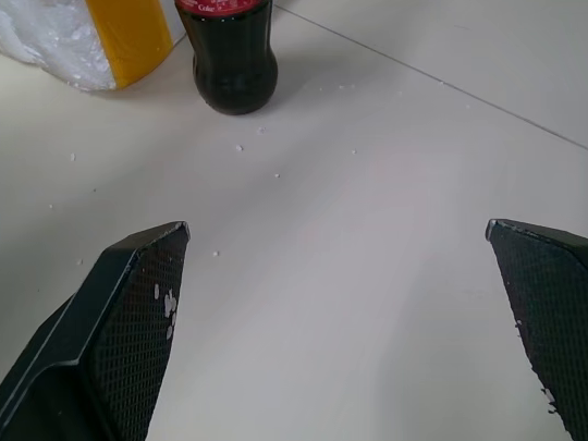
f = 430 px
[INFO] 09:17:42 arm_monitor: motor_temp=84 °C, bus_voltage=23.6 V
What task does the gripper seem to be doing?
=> It seems to be moving over a white table, perhaps to pick something up, with nothing between its jaws yet.
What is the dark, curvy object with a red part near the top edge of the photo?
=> It looks like a bottle of cola.
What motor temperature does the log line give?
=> 84 °C
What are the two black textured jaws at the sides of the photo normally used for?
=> Gripping and holding objects
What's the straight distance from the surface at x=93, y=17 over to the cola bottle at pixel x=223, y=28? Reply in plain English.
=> Roughly 77mm in a straight line.
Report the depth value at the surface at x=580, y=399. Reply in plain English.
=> Around 72mm.
